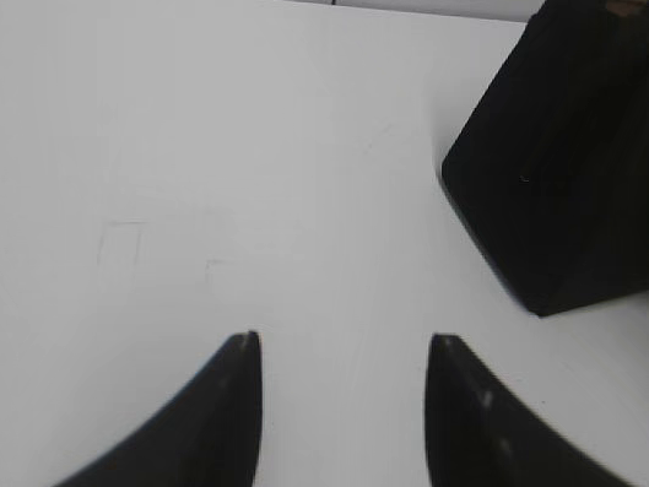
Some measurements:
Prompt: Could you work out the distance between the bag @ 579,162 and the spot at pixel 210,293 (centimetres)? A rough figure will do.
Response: I'd say 25cm.

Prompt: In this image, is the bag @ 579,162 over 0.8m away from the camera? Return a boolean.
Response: false

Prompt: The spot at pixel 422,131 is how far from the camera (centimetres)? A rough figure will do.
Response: Roughly 56cm.

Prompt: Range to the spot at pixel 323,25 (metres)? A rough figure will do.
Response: 0.67m.

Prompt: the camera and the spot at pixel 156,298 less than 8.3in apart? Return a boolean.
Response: false

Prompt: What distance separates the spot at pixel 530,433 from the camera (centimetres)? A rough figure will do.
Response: Somewhere near 8cm.

